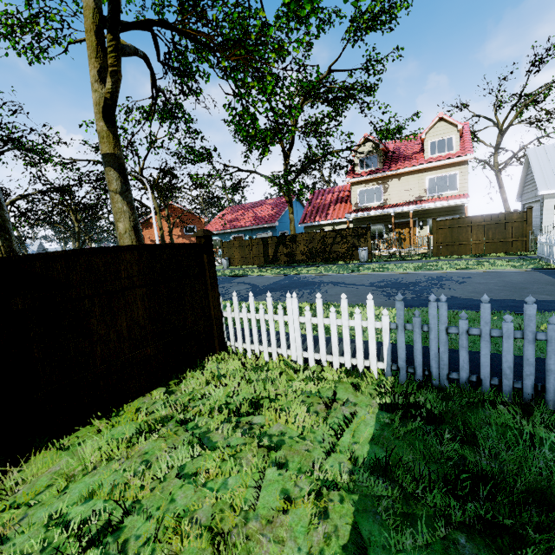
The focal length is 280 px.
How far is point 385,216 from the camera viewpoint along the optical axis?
867 inches

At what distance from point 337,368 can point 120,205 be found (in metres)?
10.4

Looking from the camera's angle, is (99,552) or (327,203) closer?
(99,552)

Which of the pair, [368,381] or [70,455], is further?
[368,381]

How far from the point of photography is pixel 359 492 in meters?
2.12

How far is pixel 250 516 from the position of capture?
79.4 inches

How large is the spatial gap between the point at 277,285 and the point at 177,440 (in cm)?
1080

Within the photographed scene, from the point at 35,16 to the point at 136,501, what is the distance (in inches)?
812

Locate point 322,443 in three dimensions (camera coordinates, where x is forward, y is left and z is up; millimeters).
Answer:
(2686, -432, -1607)

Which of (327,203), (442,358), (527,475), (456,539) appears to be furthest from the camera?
(327,203)

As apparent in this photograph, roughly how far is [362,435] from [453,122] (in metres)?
22.8

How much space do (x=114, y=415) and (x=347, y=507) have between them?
2965 mm

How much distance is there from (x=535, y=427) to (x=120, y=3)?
48.1ft

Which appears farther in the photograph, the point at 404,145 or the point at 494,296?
the point at 404,145

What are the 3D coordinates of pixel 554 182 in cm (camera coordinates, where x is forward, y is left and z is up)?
(1712, -1710, 586)

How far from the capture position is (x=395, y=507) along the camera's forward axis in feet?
6.38

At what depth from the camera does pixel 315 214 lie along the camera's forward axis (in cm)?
2608

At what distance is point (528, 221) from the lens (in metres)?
14.7

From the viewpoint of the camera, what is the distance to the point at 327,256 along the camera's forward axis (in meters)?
20.9

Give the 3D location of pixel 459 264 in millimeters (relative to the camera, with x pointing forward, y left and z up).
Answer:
(13852, -9068, 628)

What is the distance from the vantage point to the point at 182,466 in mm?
2549

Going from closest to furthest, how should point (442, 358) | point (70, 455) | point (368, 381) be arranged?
point (70, 455) < point (442, 358) < point (368, 381)

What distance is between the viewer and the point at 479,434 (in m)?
2.56
